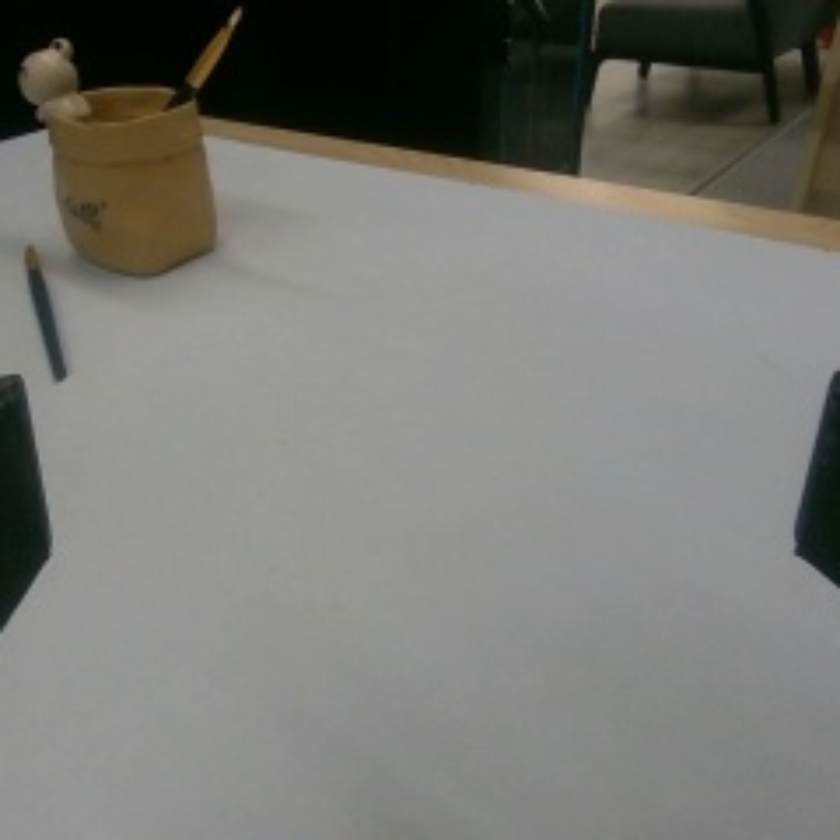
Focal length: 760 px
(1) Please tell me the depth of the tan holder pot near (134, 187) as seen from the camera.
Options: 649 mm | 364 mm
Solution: 364 mm
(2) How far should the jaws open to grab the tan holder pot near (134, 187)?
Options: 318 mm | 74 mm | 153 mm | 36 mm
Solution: 74 mm
